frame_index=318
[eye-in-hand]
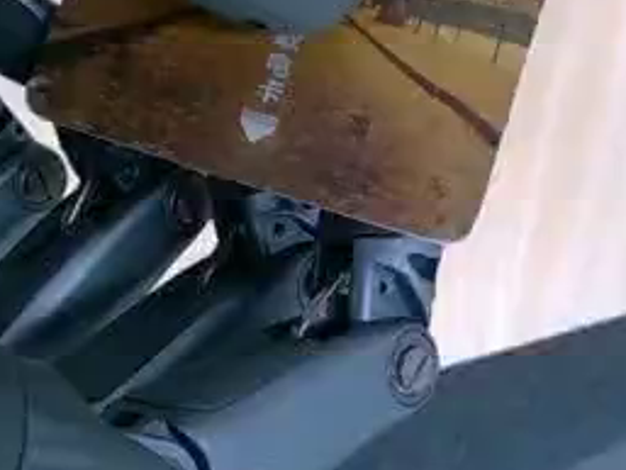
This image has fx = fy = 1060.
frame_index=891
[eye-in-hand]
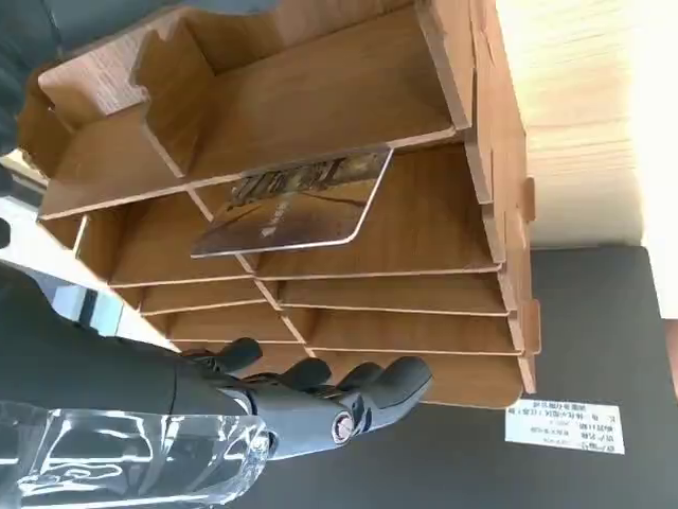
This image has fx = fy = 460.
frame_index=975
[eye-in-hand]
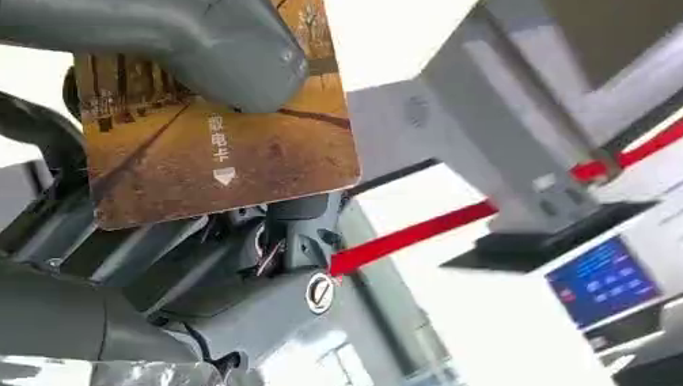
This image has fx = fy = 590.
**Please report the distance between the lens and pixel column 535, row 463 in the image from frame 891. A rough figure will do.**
Its depth is about 29 cm.

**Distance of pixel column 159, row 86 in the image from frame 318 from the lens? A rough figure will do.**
Close to 12 cm.

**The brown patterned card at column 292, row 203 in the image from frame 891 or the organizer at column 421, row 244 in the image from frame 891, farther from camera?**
I think the organizer.

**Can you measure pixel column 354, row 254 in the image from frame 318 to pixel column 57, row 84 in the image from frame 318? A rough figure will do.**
Approximately 4 cm.

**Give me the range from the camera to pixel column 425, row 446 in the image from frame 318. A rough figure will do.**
It's roughly 169 cm from the lens.

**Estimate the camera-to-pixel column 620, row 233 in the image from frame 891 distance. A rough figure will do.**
Maybe 34 cm.

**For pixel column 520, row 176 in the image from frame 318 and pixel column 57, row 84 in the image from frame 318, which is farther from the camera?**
It's pixel column 520, row 176 in the image from frame 318.

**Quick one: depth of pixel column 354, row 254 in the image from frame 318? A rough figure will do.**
That's 13 cm.

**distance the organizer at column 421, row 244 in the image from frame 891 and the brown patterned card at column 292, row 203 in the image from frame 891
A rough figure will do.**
My estimate is 6 cm.

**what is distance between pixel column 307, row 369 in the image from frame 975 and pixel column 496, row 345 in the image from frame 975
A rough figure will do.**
The distance is about 113 cm.

